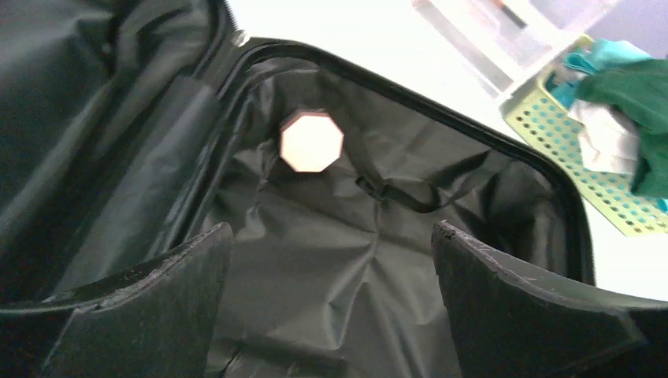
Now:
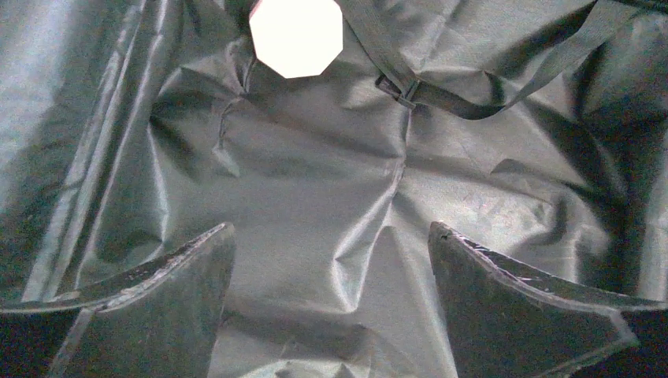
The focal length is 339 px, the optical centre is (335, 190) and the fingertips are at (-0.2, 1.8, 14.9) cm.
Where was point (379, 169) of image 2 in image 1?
[361, 239]
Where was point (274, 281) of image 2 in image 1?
[279, 319]
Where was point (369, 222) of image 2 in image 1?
[352, 277]
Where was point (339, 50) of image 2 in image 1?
[337, 157]
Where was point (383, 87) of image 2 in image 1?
[362, 185]
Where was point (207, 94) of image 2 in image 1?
[244, 176]
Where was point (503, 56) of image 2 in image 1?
[439, 174]
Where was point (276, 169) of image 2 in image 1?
[289, 233]
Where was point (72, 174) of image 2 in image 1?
[169, 216]
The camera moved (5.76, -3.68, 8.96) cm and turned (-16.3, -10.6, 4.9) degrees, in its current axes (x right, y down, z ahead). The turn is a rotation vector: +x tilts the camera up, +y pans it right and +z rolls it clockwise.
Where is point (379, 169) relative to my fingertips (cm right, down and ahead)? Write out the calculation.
In image 1: (361, 239)
Lens distortion: small
Without the rotation = (361, 239) rotated by (16.3, 10.6, -4.9) degrees = (426, 136)
Shift in x = 426 - 379 = 47 px
Pixels from centre = 426 - 335 = 91 px
Depth = (focal length × move right - pixels from centre × move ahead) / shift = (339 × 5.76 - 91 × 8.96) / 47 = (1952.64 - 815.36) / 47 = 1137.28 / 47 = 24.2 cm
Right of the camera = (x - centre x) × depth / focal length = (379 - 335) × 24.2 / 339 = 3.1 cm
Down from the camera = (y - centre y) × depth / focal length = (169 - 190) × 24.2 / 339 = -1.5 cm
Offset = (right, down, depth) - fingertips = (3.1, -1.5, 24.2) - (-0.2, 1.8, 14.9) = (3.3, -3.3, 9.3) cm
Is that point where the fingertips would close? no
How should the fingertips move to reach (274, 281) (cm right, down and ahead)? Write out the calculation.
In image 1: (279, 319)
Lens distortion: small
Without the rotation = (279, 319) rotated by (16.3, 10.6, -4.9) degrees = (350, 217)
Shift in x = 350 - 274 = 76 px
Pixels from centre = 350 - 335 = 15 px
Depth = (focal length × move right - pixels from centre × move ahead) / shift = (339 × 5.76 - 15 × 8.96) / 76 = (1952.64 - 134.4) / 76 = 1818.24 / 76 = 23.9 cm
Right of the camera = (x - centre x) × depth / focal length = (274 - 335) × 23.9 / 339 = -4.3 cm
Down from the camera = (y - centre y) × depth / focal length = (281 - 190) × 23.9 / 339 = 6.4 cm
Offset = (right, down, depth) - fingertips = (-4.3, 6.4, 23.9) - (-0.2, 1.8, 14.9) = (-4.1, 4.6, 9.0) cm
Is that point where the fingertips would close? no
